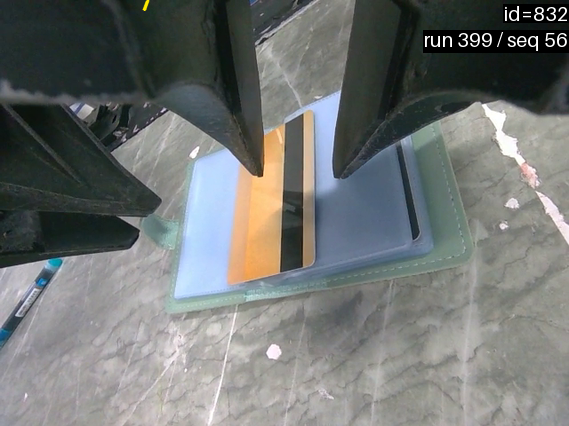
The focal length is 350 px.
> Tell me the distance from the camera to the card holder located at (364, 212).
144 mm
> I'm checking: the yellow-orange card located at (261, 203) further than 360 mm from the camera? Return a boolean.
false
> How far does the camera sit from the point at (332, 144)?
167 mm
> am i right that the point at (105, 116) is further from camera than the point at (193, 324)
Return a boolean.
true
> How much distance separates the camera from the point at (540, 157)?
124 mm
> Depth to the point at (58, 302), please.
282 mm
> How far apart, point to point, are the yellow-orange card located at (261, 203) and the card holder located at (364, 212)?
57 mm
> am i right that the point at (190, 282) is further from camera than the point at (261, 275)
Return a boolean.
true
